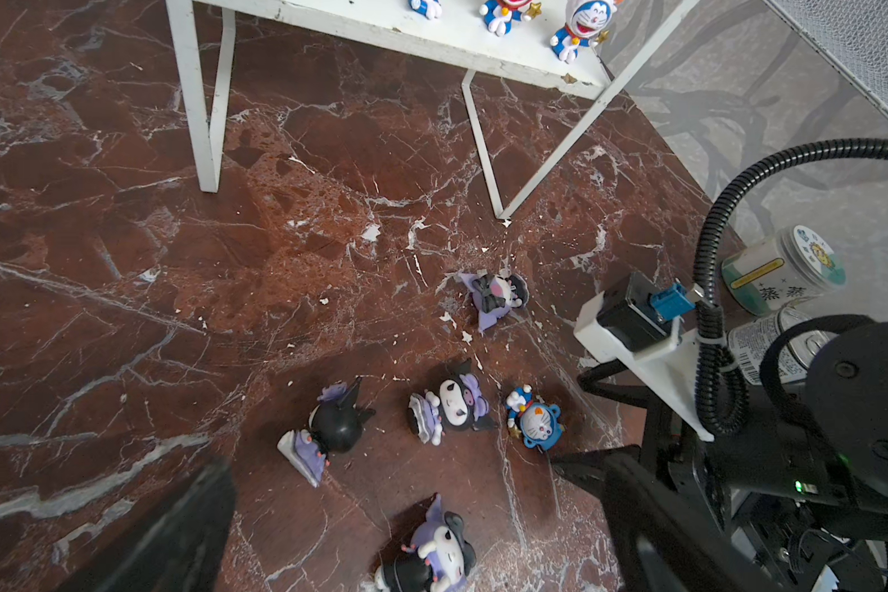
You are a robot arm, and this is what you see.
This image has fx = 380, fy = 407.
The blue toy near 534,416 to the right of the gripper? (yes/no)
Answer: Yes
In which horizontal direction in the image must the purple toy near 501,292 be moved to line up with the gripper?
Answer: left
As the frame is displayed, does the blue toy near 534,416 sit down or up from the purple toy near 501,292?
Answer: down
